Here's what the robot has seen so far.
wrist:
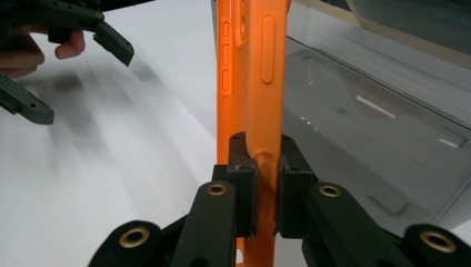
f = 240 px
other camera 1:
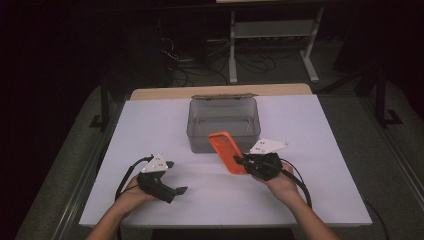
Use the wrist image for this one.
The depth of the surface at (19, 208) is 18 centimeters.
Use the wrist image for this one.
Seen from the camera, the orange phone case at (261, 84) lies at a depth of 7 centimeters.
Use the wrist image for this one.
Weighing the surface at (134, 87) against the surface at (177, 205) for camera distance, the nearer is the surface at (177, 205).
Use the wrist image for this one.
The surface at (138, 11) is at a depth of 44 centimeters.
